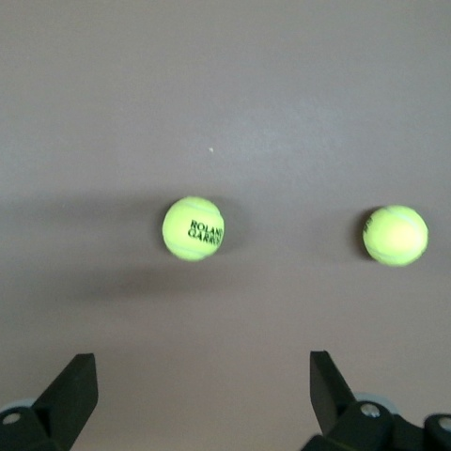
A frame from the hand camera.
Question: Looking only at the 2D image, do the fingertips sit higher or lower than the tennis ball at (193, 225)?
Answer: Lower.

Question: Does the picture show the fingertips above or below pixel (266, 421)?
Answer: Above.

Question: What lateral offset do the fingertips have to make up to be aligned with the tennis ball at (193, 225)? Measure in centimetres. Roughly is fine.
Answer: Left 2 centimetres.

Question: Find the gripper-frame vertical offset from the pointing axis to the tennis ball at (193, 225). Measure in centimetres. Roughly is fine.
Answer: Up 4 centimetres.

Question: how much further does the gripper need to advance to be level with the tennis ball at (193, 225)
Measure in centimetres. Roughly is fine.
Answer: Approximately 21 centimetres.

